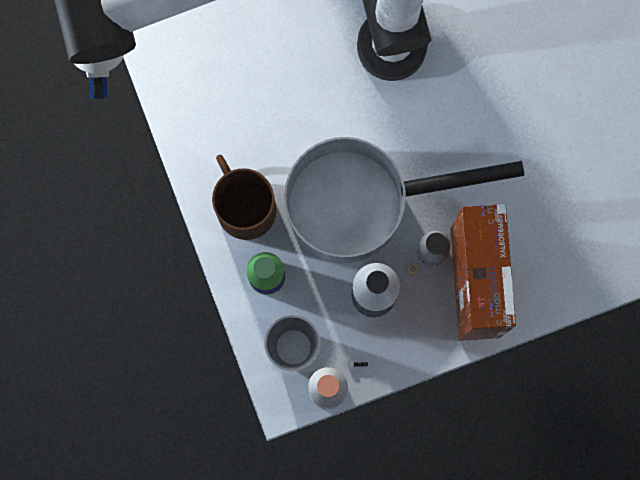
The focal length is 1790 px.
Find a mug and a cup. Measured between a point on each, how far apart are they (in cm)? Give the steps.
Mug: at (243, 202), depth ≈ 259.3 cm
Cup: at (292, 343), depth ≈ 256.7 cm
Difference across the image ≈ 21.5 cm
Depth difference = 259.3 - 256.7 = 2.6 cm
Distance = sqrt(difference across the image^2 + depth difference^2) = sqrt(21.5^2 + 2.6^2) = 21.7 cm
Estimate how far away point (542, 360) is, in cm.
343.3
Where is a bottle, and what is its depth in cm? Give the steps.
Location: (375, 290)
Edge pixels: (353, 283), (396, 297)
Size in the image = sqrt((396 - 353)^2 + (297 - 283)^2) = 45 px
Actual size ≈ 6.1 cm
Distance = focal length * actual size / size in the image = 1790 * 6.1 / 45 = 242.6 cm
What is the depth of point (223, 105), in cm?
261.5
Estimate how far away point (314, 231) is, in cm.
258.7
